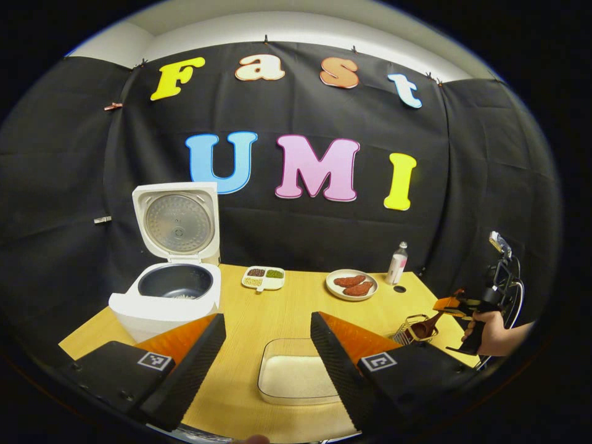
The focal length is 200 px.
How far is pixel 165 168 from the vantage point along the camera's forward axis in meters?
0.764

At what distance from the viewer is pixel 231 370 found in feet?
0.958

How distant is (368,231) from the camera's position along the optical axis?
85.7cm

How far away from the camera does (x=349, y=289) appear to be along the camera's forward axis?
2.145 feet

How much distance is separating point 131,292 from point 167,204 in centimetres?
28.0

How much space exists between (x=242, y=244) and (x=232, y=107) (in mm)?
723

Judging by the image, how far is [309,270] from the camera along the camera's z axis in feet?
2.946

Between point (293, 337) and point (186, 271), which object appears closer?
point (293, 337)

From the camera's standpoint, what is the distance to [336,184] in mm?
809

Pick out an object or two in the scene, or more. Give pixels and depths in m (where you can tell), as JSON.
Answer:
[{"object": "rice cooker", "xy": [166, 296]}, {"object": "wire chopstick holder", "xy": [407, 330]}, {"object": "bottle", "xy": [397, 263], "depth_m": 0.667}, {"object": "divided dish", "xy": [263, 277], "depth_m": 0.724}, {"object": "table", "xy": [271, 308], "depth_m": 0.554}]

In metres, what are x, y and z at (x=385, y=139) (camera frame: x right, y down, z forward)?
(0.418, -0.418, 0.751)

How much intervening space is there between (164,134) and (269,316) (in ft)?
3.295

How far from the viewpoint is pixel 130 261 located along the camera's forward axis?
79.5 centimetres

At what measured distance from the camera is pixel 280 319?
0.507 m

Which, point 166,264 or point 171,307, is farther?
point 166,264

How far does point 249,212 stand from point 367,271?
65.2 centimetres

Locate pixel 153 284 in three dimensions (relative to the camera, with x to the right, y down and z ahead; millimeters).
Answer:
(-385, 198, 413)

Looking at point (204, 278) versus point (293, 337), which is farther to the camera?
point (204, 278)
